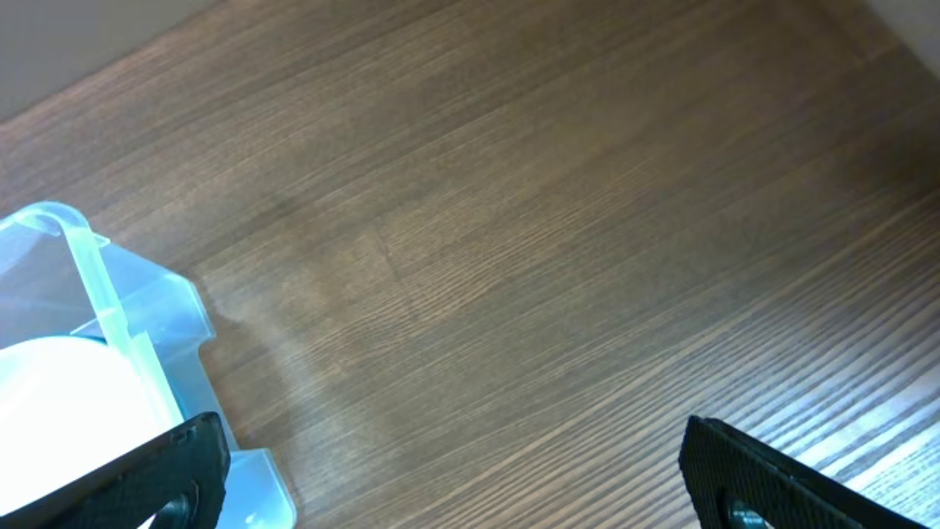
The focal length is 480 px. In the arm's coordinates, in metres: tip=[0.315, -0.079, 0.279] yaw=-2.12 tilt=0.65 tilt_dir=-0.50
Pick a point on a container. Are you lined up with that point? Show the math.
Container: pixel (50, 278)
Spot straight below the gripper: (480, 387)
Error right in the image ≈ -0.308 m
Error up in the image ≈ 0.074 m
Image right, in the arm's axes = (cos(yaw), sin(yaw)) = (cos(-2.12), sin(-2.12)) = (-0.522, -0.853)
Image up, in the arm's axes = (-sin(yaw), cos(yaw)) = (0.853, -0.522)
Move = error right × image right + error up × image up = -0.308 × (-0.522, -0.853) + 0.074 × (0.853, -0.522) = (0.224, 0.224) m
Goal = tip + move = (0.315, -0.079) + (0.224, 0.224) = (0.539, 0.145) m
Distance to move = √(0.224² + 0.224²) = 0.317 m
Lined up (within 0.02 m)? 0.317 ≥ 0.02, so no
